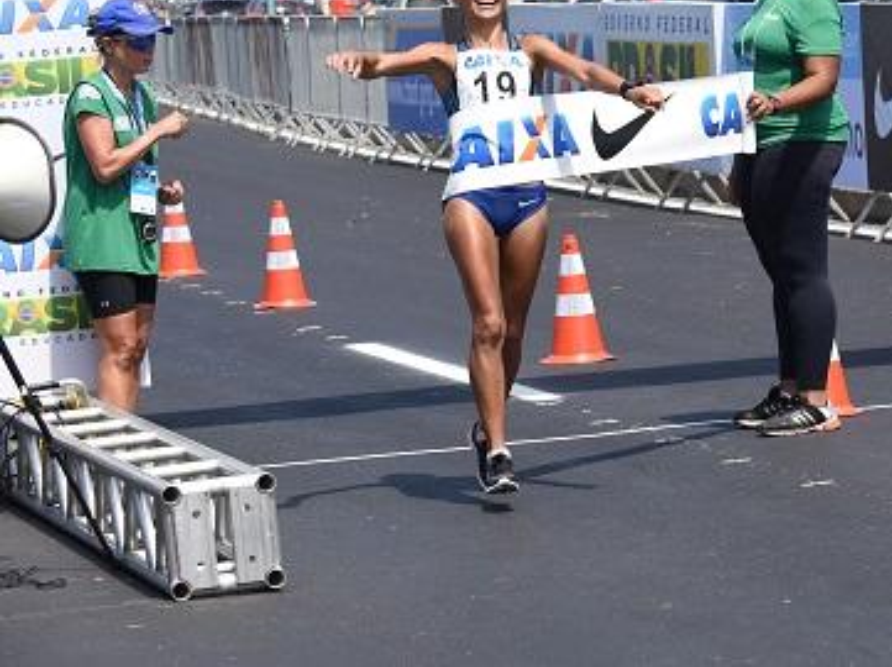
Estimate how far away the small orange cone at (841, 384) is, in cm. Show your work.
Edge pixels: (832, 344), (855, 415)
Actual span ≈ 30.4 cm
Span in the image = √((855 - 832)² + (415 - 344)²) = 75 px
Focal length ≈ 2770 px
Distance from the camera = focal length · actual span / span in the image = 2770 · 30.4 / 75 = 1122.8 cm
